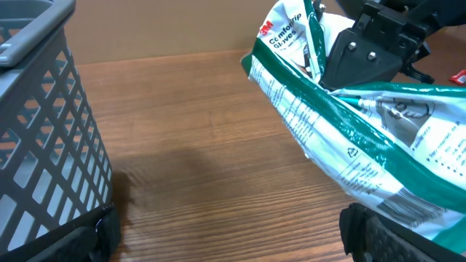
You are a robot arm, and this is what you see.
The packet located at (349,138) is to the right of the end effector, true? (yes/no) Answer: yes
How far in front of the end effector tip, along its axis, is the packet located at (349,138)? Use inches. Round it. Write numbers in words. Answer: four inches
